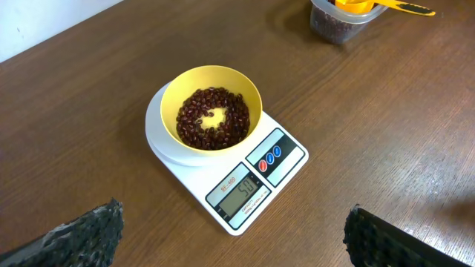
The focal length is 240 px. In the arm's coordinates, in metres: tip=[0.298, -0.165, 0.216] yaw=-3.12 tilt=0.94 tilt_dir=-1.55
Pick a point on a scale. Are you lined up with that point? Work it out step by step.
Scale: pixel (234, 182)
Where the gripper would land if it went straight down: (237, 246)
Offset right in the picture ≈ -0.002 m
Offset up in the picture ≈ 0.074 m
Picture right, in the arm's axes = (cos(yaw), sin(yaw)) = (cos(-3.12), sin(-3.12)) = (-1.000, -0.022)
Picture up, in the arm's axes = (-sin(yaw), cos(yaw)) = (0.022, -1.000)
Move = offset right · picture right + offset up · picture up = -0.002 · (-1.000, -0.022) + 0.074 · (0.022, -1.000) = (0.004, -0.074) m
Target = tip + move = (0.298, -0.165) + (0.004, -0.074) = (0.302, -0.239) m
Length of the move = √(0.004² + (-0.074)²) = 0.074 m
Lined up (within 0.02 m)? 0.074 ≥ 0.02, so no
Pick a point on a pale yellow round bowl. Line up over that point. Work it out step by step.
Pale yellow round bowl: pixel (203, 77)
Where the gripper would land if it went straight down: (237, 246)
Offset right in the picture ≈ -0.046 m
Offset up in the picture ≈ 0.202 m
Picture right, in the arm's axes = (cos(yaw), sin(yaw)) = (cos(-3.12), sin(-3.12)) = (-1.000, -0.022)
Picture up, in the arm's axes = (-sin(yaw), cos(yaw)) = (0.022, -1.000)
Move = offset right · picture right + offset up · picture up = -0.046 · (-1.000, -0.022) + 0.202 · (0.022, -1.000) = (0.050, -0.201) m
Target = tip + move = (0.298, -0.165) + (0.050, -0.201) = (0.348, -0.366) m
Length of the move = √(0.050² + (-0.201)²) = 0.207 m
Lined up before the move (within 0.02 m)? 0.207 ≥ 0.02, so no
